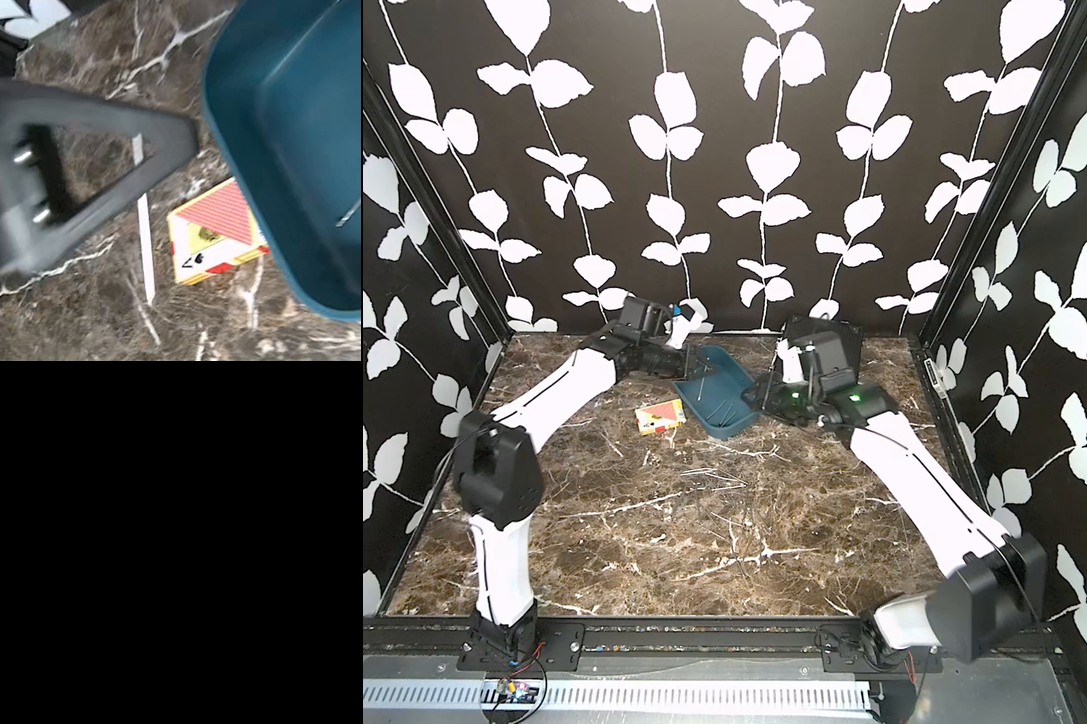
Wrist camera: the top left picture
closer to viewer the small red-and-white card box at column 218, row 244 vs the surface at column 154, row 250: The small red-and-white card box at column 218, row 244.
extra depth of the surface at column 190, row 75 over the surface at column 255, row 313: 12.8 cm.
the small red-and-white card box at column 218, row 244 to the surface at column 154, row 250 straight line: 10.3 cm.
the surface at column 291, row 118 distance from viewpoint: 40.4 cm.
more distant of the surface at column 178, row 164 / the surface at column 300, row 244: The surface at column 300, row 244.
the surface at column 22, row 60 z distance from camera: 79.5 cm.
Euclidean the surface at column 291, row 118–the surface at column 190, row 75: 14.4 cm.
